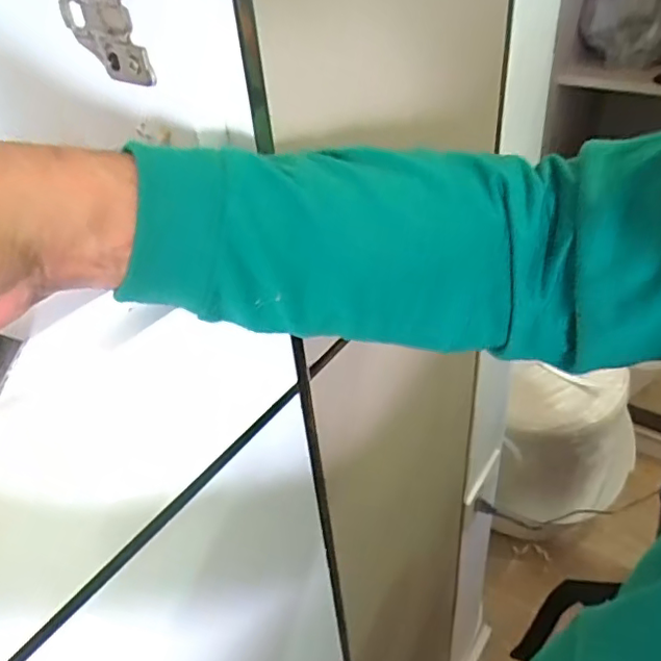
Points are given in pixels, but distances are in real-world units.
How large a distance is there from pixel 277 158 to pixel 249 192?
0.091ft

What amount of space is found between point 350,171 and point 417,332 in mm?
88

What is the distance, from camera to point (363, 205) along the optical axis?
0.829 ft

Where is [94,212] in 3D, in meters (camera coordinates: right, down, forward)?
(-0.080, -0.040, 0.203)

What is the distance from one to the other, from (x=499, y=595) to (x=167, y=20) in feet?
4.695

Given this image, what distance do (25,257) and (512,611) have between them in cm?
143.9

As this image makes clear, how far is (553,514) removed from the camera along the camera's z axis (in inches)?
55.81

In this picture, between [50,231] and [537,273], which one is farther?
[537,273]

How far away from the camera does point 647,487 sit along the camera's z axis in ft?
5.346

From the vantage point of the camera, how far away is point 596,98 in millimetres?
1222

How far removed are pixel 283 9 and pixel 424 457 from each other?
50.2cm

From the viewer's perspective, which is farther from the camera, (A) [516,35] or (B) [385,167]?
(A) [516,35]

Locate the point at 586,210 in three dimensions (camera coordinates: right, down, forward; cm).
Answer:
(11.8, -5.5, 27.2)

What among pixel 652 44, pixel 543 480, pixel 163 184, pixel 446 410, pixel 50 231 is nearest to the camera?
pixel 50 231

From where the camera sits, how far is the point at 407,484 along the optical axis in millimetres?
735

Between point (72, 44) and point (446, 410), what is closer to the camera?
point (72, 44)

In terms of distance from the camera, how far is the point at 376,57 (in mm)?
664

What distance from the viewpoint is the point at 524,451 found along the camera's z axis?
128.4 cm

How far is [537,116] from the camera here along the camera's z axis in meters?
0.992

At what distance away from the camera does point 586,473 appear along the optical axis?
1.365 meters

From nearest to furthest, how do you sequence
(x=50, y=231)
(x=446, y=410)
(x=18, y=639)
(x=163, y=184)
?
(x=50, y=231) < (x=163, y=184) < (x=18, y=639) < (x=446, y=410)

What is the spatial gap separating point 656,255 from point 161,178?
20.5 centimetres

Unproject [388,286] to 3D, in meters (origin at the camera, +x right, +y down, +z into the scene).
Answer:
(0.026, -0.019, 0.263)
